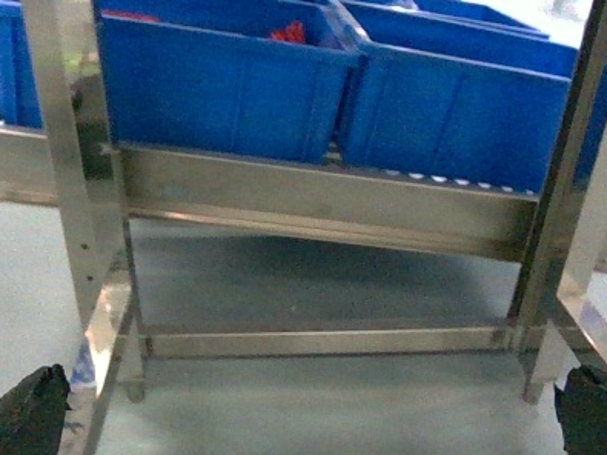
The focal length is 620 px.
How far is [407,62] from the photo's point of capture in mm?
823

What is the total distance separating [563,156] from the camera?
80.2 cm

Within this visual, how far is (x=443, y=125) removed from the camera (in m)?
0.88

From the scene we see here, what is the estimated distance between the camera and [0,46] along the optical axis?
30.25 inches

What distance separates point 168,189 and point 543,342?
1.780 feet

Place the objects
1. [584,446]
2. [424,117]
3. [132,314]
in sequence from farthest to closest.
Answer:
[424,117]
[132,314]
[584,446]

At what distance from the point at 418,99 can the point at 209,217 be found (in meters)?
0.33

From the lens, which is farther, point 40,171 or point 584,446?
point 40,171

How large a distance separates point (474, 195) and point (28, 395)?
83.6cm

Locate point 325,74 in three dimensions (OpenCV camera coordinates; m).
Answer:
(0.027, -0.199, 0.815)

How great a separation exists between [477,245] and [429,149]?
15.4 cm

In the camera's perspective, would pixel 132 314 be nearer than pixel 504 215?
Yes

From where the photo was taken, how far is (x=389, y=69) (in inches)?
32.54

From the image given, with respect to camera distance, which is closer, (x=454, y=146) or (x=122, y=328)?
(x=122, y=328)

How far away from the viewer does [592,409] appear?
93mm

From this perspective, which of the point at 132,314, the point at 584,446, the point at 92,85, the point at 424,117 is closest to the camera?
the point at 584,446

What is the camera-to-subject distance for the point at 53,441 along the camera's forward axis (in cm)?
9.3

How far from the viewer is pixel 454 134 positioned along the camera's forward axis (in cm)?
89.5

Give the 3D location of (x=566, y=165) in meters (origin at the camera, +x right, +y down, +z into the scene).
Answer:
(0.325, -0.077, 0.796)

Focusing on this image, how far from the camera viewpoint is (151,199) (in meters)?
0.82

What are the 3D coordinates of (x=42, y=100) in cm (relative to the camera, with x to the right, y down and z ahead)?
(-29.6, -14.4, 68.3)

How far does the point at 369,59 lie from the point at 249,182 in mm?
223

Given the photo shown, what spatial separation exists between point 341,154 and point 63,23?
43.2 cm
